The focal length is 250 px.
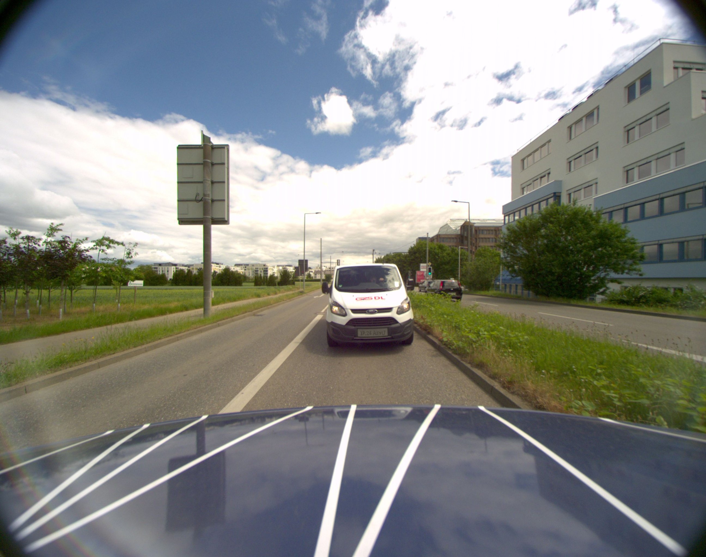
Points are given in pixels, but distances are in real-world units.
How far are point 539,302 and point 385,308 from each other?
48.3ft

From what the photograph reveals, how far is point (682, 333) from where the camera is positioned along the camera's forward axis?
7.02m

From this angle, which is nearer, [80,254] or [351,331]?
[351,331]

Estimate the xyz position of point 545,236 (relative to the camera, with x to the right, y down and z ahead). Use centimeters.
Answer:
(1124, -264, 1454)

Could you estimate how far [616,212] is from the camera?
2456cm

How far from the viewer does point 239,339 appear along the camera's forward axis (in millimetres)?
7225

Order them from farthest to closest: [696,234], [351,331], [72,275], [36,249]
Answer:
[696,234] > [72,275] > [36,249] > [351,331]

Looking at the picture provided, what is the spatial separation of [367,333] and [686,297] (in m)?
18.8

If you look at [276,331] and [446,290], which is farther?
[446,290]

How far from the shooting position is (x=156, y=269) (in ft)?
230

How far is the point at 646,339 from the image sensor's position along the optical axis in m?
6.53

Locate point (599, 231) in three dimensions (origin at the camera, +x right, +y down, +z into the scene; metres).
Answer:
(12.75, -2.61, 12.93)

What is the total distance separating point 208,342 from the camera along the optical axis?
23.0 feet

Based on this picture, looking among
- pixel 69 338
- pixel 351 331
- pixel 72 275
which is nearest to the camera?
pixel 351 331

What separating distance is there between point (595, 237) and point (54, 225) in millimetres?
34167

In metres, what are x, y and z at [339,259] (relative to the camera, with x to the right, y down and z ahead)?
(-3.39, -4.99, 56.56)

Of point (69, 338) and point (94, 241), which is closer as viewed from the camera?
point (69, 338)

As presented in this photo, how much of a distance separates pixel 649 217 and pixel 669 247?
2.74m

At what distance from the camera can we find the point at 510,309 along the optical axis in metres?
13.0

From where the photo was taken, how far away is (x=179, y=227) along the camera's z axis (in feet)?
35.4

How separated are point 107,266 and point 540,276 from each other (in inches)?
1121

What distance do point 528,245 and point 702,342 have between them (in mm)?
10960

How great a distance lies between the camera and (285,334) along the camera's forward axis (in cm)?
789
